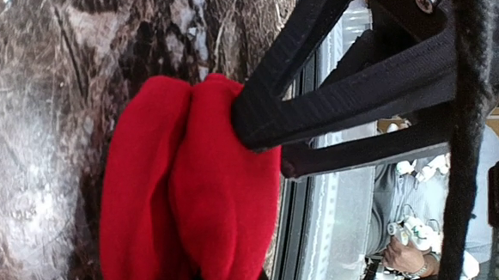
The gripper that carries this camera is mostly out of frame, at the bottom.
How should I move — left/right, up/down — so the gripper aims at the red fabric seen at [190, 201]?
A) left 0.011 m, up 0.034 m
B) left 0.011 m, down 0.034 m
A

